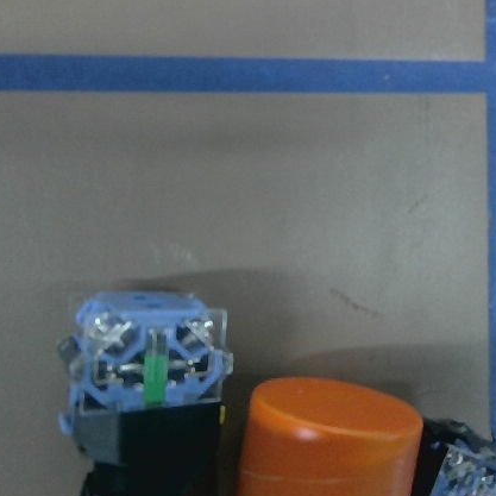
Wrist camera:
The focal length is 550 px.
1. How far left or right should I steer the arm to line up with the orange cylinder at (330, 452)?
left by 1.3 cm
